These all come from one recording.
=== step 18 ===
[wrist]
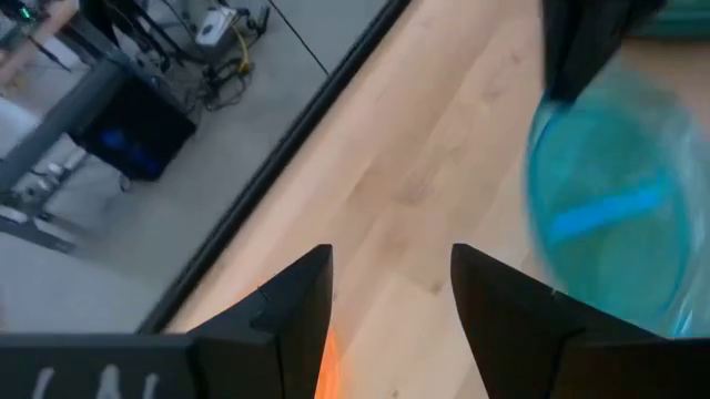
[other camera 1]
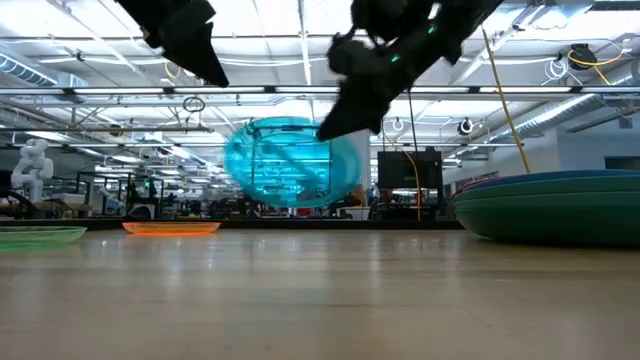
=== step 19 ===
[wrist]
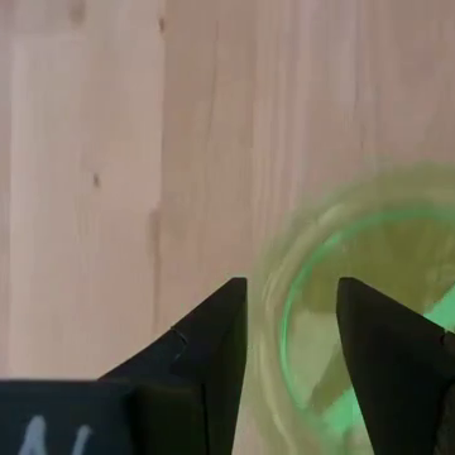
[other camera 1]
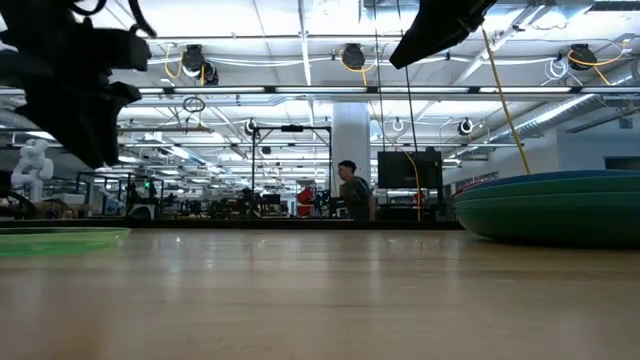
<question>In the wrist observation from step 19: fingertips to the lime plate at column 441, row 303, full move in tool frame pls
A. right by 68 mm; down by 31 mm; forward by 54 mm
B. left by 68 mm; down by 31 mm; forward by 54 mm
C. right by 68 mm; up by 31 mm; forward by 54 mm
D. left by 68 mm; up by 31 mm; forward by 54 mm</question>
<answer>A</answer>
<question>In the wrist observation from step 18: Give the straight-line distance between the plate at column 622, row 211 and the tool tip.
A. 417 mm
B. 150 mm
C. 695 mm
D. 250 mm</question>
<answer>B</answer>
